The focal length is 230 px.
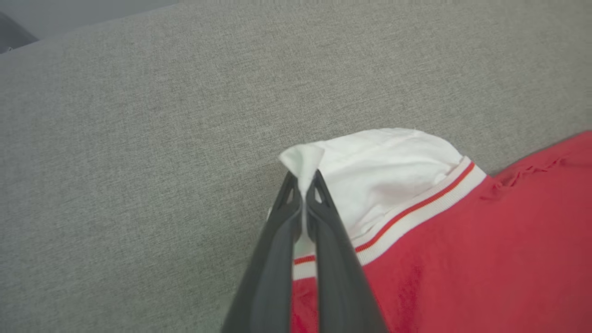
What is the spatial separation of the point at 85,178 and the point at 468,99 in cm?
28.9

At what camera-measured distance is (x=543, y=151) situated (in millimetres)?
173

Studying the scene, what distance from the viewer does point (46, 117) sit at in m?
0.154

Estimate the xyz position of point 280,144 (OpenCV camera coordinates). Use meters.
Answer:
(-0.010, -0.010, 0.157)

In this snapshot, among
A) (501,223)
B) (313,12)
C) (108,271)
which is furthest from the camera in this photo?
(313,12)

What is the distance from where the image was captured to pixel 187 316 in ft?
0.431

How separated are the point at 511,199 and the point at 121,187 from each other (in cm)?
28.2

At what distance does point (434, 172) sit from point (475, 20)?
0.167 m

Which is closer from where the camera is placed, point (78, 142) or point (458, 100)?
point (78, 142)

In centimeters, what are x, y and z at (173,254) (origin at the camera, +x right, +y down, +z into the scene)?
(-7.5, 5.9, 13.8)

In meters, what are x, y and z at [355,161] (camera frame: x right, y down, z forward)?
(0.039, 0.001, 0.142)

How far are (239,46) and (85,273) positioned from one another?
0.615ft

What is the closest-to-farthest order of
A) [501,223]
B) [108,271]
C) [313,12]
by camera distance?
[108,271] → [501,223] → [313,12]

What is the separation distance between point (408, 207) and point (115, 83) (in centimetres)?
23.0

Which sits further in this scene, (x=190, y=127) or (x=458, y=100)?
(x=458, y=100)

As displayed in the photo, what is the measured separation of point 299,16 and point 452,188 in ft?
0.596

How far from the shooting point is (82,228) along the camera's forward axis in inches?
5.41

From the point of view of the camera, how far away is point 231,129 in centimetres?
15.8

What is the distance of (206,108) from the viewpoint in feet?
0.526

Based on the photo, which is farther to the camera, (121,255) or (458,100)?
(458,100)

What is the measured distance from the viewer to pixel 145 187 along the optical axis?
0.476ft

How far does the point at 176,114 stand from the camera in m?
0.158

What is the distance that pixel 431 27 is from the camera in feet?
0.644
